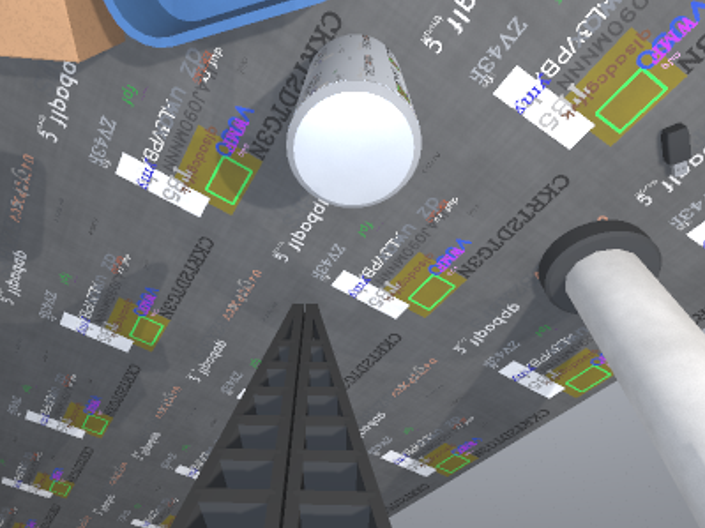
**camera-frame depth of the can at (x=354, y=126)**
Somewhere near 206 mm.

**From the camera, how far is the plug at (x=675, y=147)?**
Somewhere near 332 mm.

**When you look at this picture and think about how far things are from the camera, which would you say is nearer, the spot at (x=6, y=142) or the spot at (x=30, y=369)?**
It's the spot at (x=6, y=142).

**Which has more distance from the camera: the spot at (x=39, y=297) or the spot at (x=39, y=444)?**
The spot at (x=39, y=444).

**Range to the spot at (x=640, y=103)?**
The camera is 323 mm from the spot at (x=640, y=103).

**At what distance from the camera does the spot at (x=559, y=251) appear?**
383 mm.

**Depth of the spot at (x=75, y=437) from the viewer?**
It's 587 mm away.

